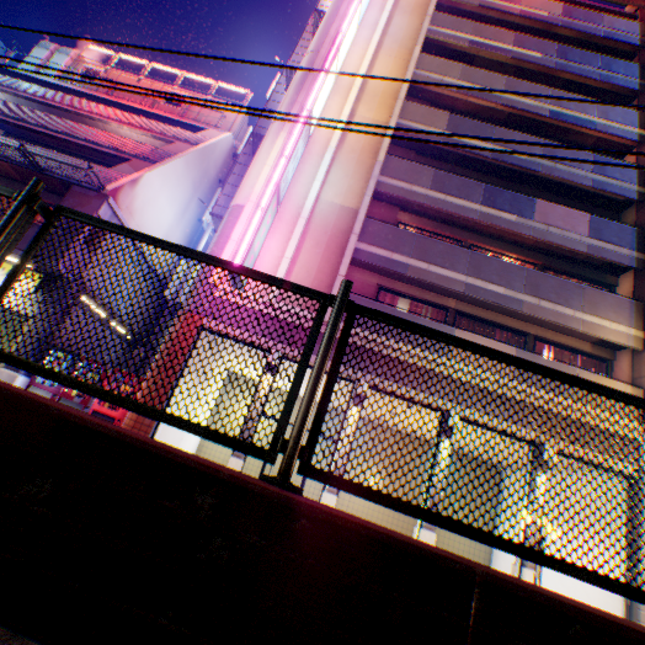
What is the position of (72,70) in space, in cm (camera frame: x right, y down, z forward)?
(-1627, -1631, 2363)

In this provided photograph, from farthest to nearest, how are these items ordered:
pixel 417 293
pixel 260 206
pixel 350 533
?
pixel 417 293 → pixel 260 206 → pixel 350 533

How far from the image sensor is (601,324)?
46.0 ft

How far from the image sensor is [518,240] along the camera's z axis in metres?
16.1

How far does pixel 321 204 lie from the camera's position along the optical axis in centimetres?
1469

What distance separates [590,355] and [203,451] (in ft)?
53.9

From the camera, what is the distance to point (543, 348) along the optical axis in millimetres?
16810

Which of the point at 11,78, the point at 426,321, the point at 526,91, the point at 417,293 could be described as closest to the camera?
the point at 426,321

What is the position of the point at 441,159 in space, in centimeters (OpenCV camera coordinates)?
(516, -719, 1739)

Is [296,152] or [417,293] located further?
[417,293]

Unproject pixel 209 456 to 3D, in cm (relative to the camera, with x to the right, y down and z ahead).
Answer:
(-532, 621, 1838)

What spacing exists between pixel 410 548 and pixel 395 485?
18.6 m

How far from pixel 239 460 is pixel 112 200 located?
9827 mm

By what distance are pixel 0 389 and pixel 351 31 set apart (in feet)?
64.3

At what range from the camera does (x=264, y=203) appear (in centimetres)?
1237

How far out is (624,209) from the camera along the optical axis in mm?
17216

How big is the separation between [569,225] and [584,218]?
744 mm

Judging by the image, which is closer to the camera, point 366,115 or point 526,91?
point 366,115

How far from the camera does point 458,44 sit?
18.2 metres

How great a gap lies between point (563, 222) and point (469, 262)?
426 cm

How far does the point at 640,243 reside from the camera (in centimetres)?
1531

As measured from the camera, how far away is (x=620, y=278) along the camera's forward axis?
16168 millimetres

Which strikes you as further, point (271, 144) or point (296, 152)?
point (271, 144)
